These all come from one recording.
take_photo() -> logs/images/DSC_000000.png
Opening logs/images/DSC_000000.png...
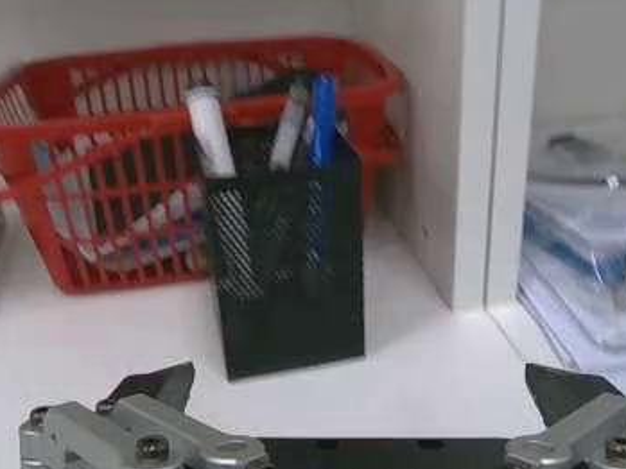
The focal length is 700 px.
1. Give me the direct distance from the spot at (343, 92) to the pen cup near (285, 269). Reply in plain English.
Between the spot at (343, 92) and the pen cup near (285, 269), the distance is 11 cm.
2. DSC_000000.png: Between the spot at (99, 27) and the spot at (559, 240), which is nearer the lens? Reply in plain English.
For the spot at (559, 240) versus the spot at (99, 27), closer to the camera is the spot at (559, 240).
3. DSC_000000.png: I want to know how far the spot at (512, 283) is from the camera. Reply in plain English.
From where the picture was taken, the spot at (512, 283) is about 39 cm away.
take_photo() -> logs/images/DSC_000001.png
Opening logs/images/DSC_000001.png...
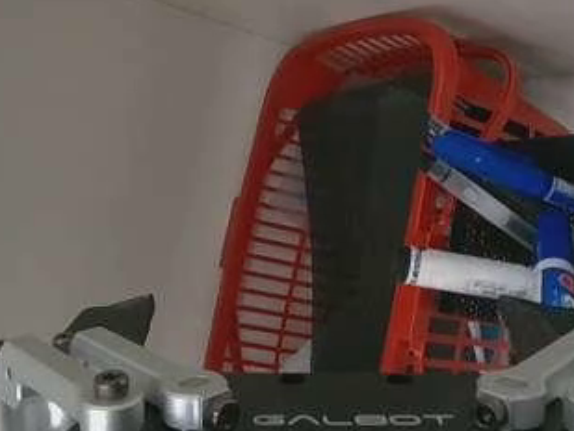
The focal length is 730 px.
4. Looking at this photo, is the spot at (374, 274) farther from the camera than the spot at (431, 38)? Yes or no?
yes
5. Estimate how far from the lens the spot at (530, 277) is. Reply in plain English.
The spot at (530, 277) appears at a camera distance of 28 cm.
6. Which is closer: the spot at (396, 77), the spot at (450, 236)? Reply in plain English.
Of the two, the spot at (396, 77) and the spot at (450, 236), the one nearest the camera is the spot at (450, 236).
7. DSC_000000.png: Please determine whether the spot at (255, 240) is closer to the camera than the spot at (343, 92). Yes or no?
yes
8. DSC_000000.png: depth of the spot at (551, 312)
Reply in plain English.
From the lens, the spot at (551, 312) is about 37 cm away.
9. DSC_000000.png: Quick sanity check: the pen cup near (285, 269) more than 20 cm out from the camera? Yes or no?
yes
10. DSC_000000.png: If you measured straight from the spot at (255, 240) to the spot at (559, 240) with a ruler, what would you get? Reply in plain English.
The vector from the spot at (255, 240) to the spot at (559, 240) has a length of 19 cm.
